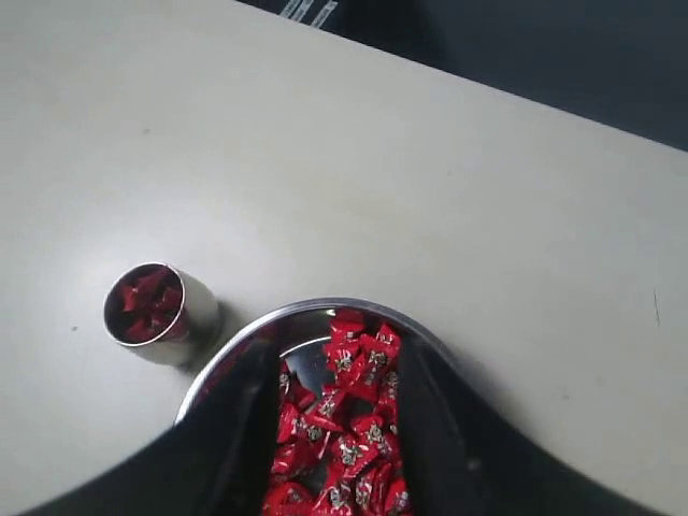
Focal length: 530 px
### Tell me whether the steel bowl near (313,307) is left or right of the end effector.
left

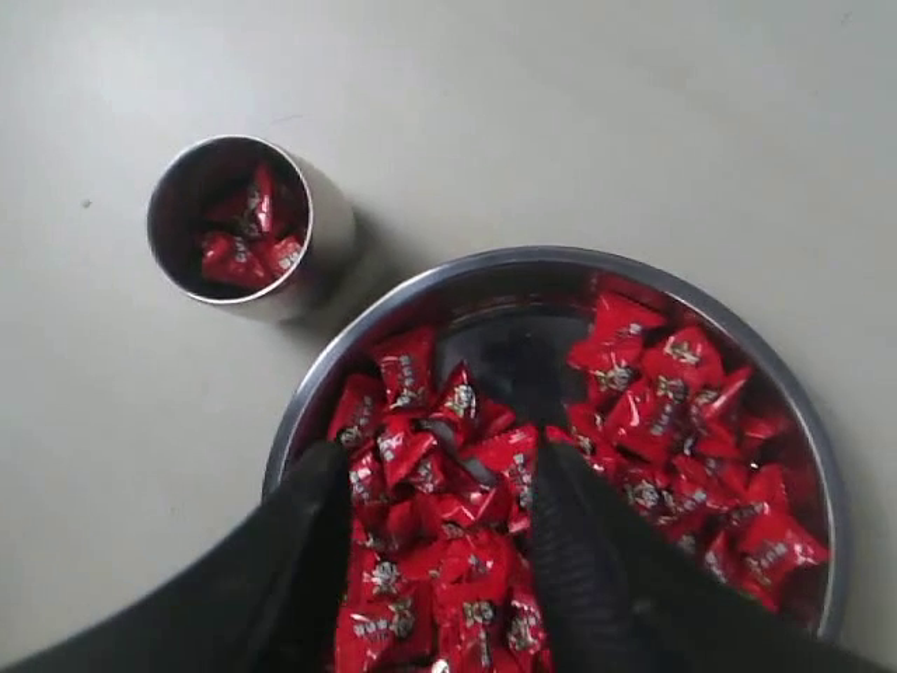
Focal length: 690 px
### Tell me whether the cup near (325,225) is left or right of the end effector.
left

